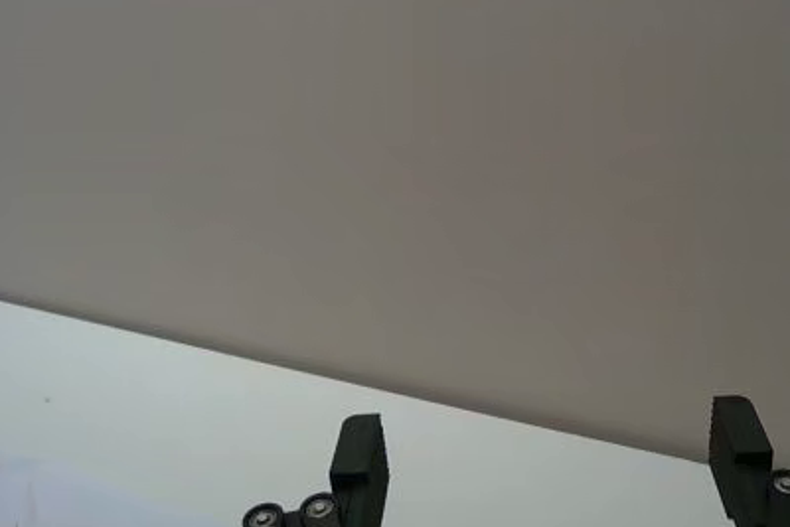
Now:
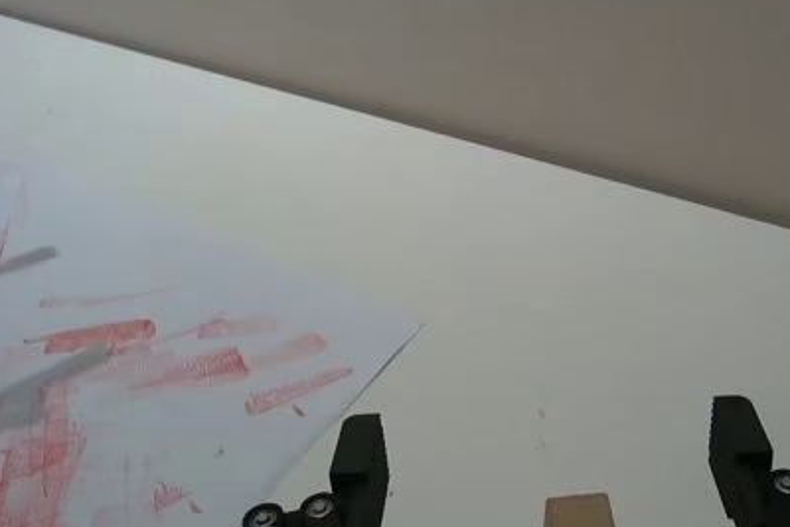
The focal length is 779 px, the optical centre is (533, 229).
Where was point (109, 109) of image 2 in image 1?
[106, 394]
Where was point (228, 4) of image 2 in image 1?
[219, 288]
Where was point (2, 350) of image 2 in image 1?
out of view
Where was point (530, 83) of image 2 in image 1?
[500, 352]
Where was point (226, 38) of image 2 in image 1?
[215, 317]
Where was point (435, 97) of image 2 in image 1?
[414, 366]
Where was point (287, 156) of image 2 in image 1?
[281, 433]
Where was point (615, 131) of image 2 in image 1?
[578, 391]
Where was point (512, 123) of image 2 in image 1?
[485, 386]
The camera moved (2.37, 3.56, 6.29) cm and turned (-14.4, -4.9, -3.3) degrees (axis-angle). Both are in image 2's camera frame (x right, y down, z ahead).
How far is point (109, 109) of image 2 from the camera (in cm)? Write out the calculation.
Match in image 1: (106, 394)
Lens distortion: small
Corrected for the turn = (106, 394) rotated by (14.4, 4.9, 3.3) degrees = (193, 172)
Shift in x = 193 − 109 = 84 px
Pixels from centre = 193 − 533 = -340 px
Depth = (focal length × move right − pixels from centre × move ahead) ÷ shift = (779 × 2.37 − (-340) × 6.29) ÷ 84 = (1846.23 − (-2138.6)) ÷ 84 = 3984.83 ÷ 84 = 47.4 cm
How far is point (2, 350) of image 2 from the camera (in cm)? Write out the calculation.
Match in image 1: out of view, so can't triangulate
Depth ≈ 31.3 cm
